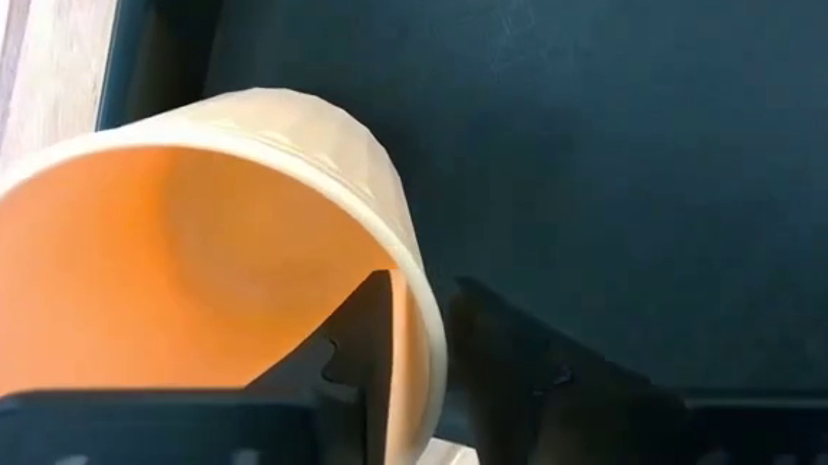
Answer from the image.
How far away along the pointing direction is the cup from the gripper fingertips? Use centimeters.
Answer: 3.1 cm more.
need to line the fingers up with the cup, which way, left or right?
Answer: Should be left.
